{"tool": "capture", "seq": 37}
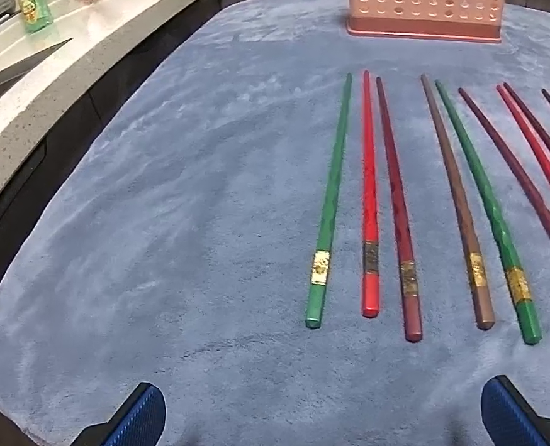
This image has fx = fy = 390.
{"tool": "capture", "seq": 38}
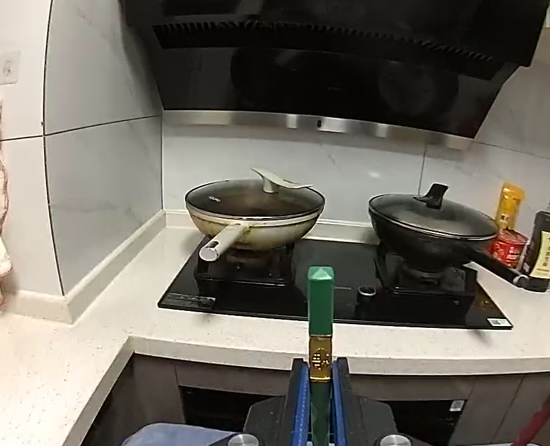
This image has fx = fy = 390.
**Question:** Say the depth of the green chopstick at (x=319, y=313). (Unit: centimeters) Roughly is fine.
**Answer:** roughly 10 centimeters

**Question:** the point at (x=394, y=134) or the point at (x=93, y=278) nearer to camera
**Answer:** the point at (x=93, y=278)

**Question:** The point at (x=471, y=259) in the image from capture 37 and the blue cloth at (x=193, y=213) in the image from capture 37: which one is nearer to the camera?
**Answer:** the point at (x=471, y=259) in the image from capture 37

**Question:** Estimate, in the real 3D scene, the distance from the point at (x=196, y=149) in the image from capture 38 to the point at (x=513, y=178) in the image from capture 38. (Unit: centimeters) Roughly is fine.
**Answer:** roughly 101 centimeters

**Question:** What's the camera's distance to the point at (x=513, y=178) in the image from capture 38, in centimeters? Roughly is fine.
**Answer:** roughly 108 centimeters

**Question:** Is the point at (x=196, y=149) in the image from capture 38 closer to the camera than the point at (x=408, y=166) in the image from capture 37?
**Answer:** nope

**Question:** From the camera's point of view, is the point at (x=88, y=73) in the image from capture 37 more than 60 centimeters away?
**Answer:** nope

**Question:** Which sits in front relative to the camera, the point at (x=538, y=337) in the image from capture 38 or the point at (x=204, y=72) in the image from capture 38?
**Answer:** the point at (x=538, y=337) in the image from capture 38

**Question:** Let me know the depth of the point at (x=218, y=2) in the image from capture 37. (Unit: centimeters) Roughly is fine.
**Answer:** roughly 76 centimeters

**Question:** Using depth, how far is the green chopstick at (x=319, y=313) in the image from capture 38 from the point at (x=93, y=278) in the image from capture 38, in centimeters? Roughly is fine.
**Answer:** roughly 77 centimeters

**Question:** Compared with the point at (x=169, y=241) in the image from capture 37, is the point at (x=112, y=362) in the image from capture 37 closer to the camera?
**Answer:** yep

